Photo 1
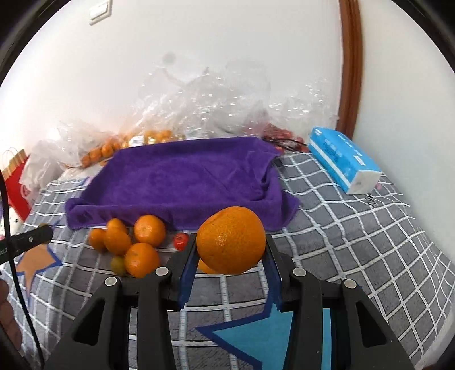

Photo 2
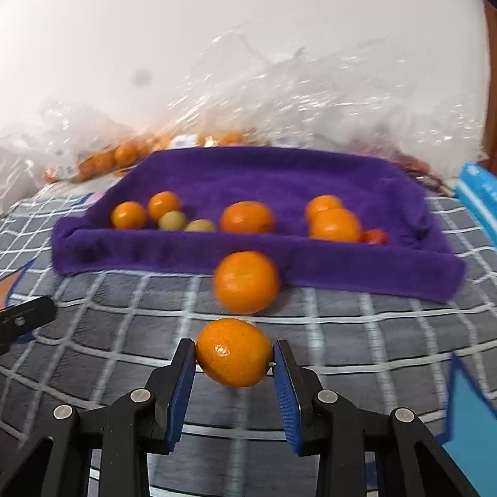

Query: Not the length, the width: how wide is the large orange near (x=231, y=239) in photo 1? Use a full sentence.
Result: The large orange near (x=231, y=239) in photo 1 measures 1.6 inches across.
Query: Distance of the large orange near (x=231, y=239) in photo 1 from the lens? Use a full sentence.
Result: Relative to the camera, the large orange near (x=231, y=239) in photo 1 sits at a depth of 3.5 inches.
